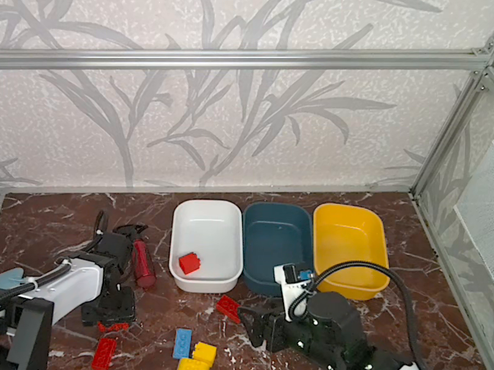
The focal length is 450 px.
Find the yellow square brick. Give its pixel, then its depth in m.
(202, 350), 0.907 m
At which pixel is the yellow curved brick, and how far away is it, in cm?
(198, 369), 89.5 cm
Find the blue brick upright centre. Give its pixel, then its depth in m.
(183, 337), 0.956 m
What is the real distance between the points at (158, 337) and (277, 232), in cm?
40.6
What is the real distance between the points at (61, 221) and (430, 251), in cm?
93.1
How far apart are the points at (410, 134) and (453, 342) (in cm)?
51.4
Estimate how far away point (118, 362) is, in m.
0.919
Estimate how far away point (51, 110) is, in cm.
107.9
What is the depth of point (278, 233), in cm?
113.6
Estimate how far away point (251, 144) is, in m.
1.168
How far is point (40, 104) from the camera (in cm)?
106.5
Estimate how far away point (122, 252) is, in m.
0.832
